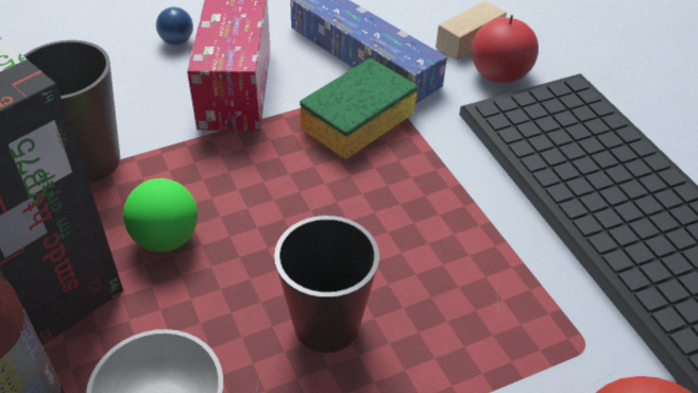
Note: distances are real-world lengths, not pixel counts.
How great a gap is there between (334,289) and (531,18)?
1.413 feet

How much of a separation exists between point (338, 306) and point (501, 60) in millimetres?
338

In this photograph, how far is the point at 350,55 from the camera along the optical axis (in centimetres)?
75.5

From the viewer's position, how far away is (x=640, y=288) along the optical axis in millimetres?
559

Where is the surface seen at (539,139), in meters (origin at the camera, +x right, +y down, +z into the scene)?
(0.164, -0.049, 0.667)

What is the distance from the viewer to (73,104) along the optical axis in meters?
0.571

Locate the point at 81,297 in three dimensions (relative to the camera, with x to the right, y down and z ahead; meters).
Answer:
(-0.192, 0.073, 0.530)

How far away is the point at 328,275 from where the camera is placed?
544 millimetres

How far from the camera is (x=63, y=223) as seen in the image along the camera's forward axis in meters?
0.480

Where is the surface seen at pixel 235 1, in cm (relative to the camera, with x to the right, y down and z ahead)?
(-10.8, -18.5, 71.9)

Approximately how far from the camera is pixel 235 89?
65.8cm

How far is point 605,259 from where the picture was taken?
577 mm

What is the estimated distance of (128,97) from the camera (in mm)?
724

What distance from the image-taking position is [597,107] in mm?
699
